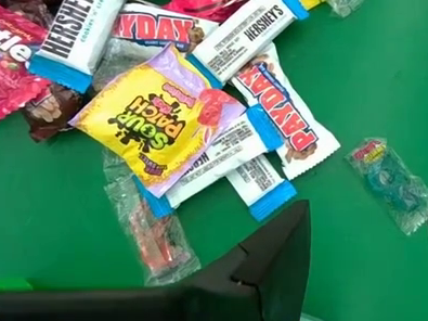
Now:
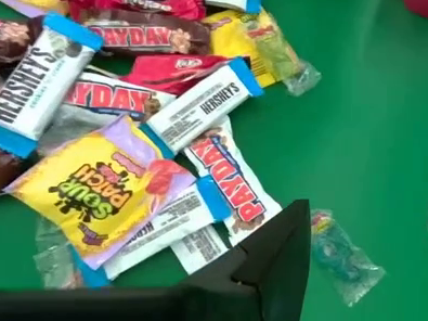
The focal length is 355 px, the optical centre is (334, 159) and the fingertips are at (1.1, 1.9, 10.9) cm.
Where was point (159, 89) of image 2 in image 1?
[201, 16]
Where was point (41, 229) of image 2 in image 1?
[107, 160]
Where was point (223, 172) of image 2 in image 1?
[273, 101]
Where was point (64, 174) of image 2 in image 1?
[120, 106]
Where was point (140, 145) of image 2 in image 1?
[188, 76]
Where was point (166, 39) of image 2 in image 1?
out of view
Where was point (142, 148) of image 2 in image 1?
[190, 78]
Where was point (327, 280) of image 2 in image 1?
[383, 208]
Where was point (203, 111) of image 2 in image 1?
[247, 37]
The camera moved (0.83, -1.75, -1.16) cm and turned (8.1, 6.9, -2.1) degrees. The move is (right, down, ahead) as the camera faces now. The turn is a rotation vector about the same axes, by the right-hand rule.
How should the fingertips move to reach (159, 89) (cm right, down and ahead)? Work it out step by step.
In image 1: (201, 16)
Lens distortion: small
With the camera's turn undone = (201, 16) rotated by (-8.1, -6.9, 2.1) degrees = (162, 60)
Disparity in y = 60 − 89 = -29 px
Pixels from centre = 60 − 159 = -99 px
Depth = (focal length × move down − pixels from centre × move ahead) ÷ disparity = (355 × (-1.75) − (-99) × (-1.16)) ÷ (-29) = (-621.25 − 114.84) ÷ (-29) = -736.09 ÷ (-29) = 25.4 cm
Right of the camera = (x − centre x) × depth ÷ focal length = (159 − 334) × 25.4 ÷ 355 = -12.5 cm
Down from the camera = (y − centre y) × depth ÷ focal length = (89 − 159) × 25.4 ÷ 355 = -5.0 cm
Offset = (right, down, depth) − fingertips = (-12.5, -5.0, 25.4) − (1.1, 1.9, 10.9) = (-13.6, -6.9, 14.5) cm
If I closed now, would that point be between the fingertips? no
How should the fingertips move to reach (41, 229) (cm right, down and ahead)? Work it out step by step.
In image 1: (107, 160)
Lens distortion: small
With the camera's turn undone = (107, 160) rotated by (-8.1, -6.9, 2.1) degrees = (38, 203)
Disparity in y = 203 − 229 = -26 px
Pixels from centre = 203 − 159 = 44 px
Depth = (focal length × move down − pixels from centre × move ahead) ÷ disparity = (355 × (-1.75) − 44 × (-1.16)) ÷ (-26) = (-621.25 − (-51.04)) ÷ (-26) = -570.21 ÷ (-26) = 21.9 cm
Right of the camera ≈ -18.3 cm
Down from the camera ≈ 4.4 cm
Offset = (right, down, depth) − fingertips = (-18.3, 4.4, 21.9) − (1.1, 1.9, 10.9) = (-19.4, 2.5, 11.0) cm
If I closed now, would that point be between the fingertips? no
